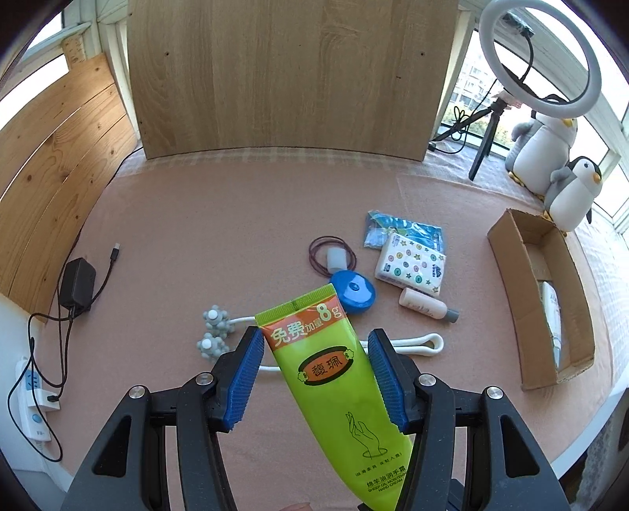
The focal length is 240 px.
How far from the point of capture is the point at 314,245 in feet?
0.965

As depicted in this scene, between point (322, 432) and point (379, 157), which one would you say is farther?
point (379, 157)

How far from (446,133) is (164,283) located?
60.5 centimetres

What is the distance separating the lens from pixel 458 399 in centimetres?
6.5

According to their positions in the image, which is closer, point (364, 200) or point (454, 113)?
point (364, 200)

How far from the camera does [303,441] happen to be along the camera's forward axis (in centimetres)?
18.4

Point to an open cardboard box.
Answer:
[539,291]

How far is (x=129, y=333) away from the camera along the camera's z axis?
0.219 metres

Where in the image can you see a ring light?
(539,58)

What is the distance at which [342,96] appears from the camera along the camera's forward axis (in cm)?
32.4

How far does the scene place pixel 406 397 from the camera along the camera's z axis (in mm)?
67

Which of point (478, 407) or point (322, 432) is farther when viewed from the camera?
point (322, 432)

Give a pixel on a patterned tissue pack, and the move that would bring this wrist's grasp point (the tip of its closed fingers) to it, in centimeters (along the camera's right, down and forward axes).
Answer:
[411, 268], offset (10.5, -3.3, 12.2)

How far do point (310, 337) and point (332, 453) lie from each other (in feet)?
0.199

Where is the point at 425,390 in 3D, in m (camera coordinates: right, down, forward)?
(0.037, 0.041, 0.067)

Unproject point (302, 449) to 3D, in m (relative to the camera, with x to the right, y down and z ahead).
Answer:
(-0.012, 0.171, 0.181)

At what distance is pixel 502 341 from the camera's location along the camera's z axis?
9.41 inches

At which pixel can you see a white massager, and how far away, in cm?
(416, 344), 23.1 cm

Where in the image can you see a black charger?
[76, 282]

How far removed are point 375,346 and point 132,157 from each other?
1.972ft

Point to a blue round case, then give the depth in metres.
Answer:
(353, 291), 0.242 metres

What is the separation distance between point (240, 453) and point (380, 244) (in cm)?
28.3

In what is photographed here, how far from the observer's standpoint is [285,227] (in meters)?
0.306
